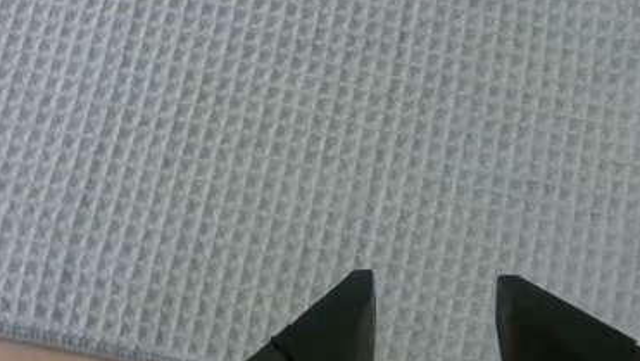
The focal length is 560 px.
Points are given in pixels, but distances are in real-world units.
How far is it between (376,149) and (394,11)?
59 mm

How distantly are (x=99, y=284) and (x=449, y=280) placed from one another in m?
0.134

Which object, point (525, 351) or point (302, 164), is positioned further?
point (302, 164)

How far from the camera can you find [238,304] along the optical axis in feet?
0.709

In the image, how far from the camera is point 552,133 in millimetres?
218

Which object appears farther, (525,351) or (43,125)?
(43,125)

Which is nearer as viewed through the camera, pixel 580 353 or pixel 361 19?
pixel 580 353

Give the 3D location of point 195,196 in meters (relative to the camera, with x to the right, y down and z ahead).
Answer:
(-0.048, 0.006, 0.225)

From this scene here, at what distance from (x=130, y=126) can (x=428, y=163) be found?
119mm

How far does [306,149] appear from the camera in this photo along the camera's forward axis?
22.5cm

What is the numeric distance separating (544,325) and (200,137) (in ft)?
0.573

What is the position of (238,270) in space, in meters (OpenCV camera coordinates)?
(-0.030, 0.035, 0.218)

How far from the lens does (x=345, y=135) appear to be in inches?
8.87

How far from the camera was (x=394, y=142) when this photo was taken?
222 millimetres

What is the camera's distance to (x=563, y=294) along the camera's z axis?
20.5cm

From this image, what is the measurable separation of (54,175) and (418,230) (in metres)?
0.144

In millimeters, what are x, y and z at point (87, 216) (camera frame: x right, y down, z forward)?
(-89, 14, 227)

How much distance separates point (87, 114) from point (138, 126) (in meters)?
0.022

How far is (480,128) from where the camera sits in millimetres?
220

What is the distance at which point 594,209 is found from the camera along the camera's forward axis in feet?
0.692

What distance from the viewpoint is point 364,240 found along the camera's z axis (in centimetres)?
21.6
